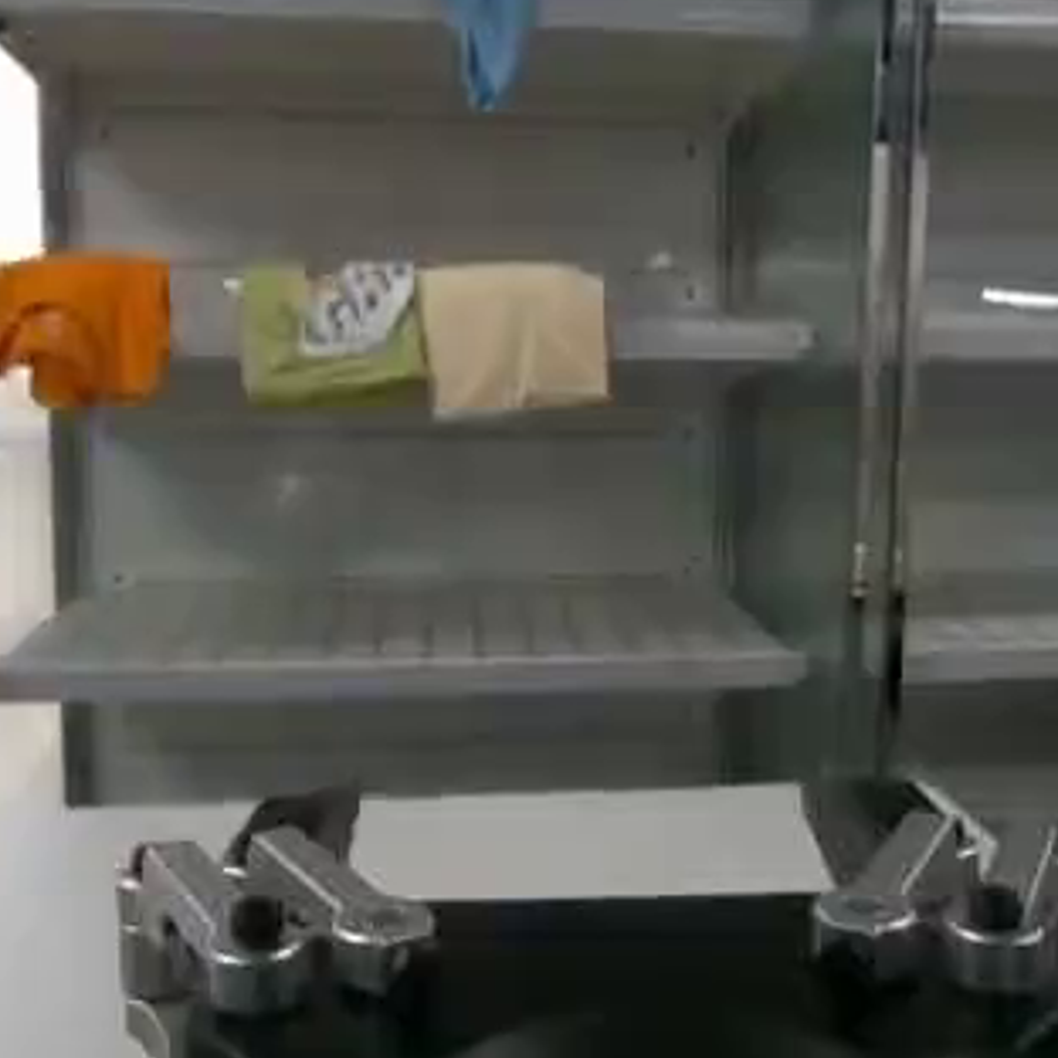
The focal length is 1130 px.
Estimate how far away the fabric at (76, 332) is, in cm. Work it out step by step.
Actual size ≈ 15.1 cm
Opposite edges: (76, 256), (76, 405)
Size in the image = 405 - 256 = 149 px
Distance = focal length * actual size / size in the image = 1130 * 15.1 / 149 = 114.5 cm
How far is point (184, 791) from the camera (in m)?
1.587
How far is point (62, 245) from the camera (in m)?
1.510
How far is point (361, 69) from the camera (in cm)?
135.7
